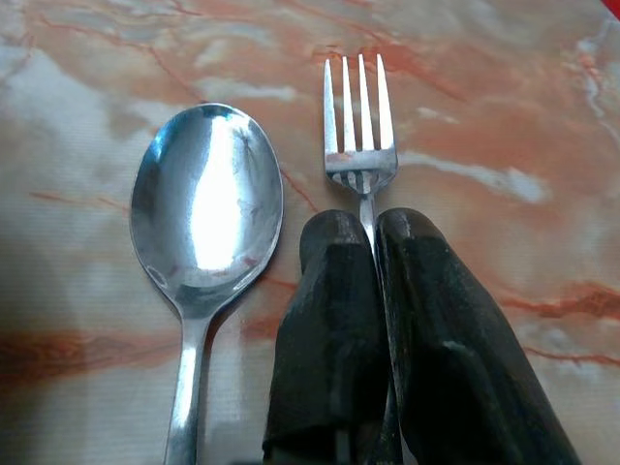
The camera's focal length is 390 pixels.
Of the spoon at x=201, y=233 and the fork at x=360, y=164, nearest the camera position is the spoon.
Measured from the camera, the surface at x=41, y=353 is 3.5 in away.
In camera coordinates, the surface at x=46, y=381 has a depth of 3.4 in.
Depth-wise, of the surface at x=237, y=256 and the surface at x=588, y=253, the nearer is the surface at x=237, y=256.
Looking through the camera, the surface at x=599, y=108 is about 7.4 in away.
A straight line from the fork at x=360, y=164 to the spoon at x=201, y=233 would be 2.3 in long.
Between the surface at x=201, y=412 and the surface at x=87, y=51, the one more in the foreground is the surface at x=201, y=412.
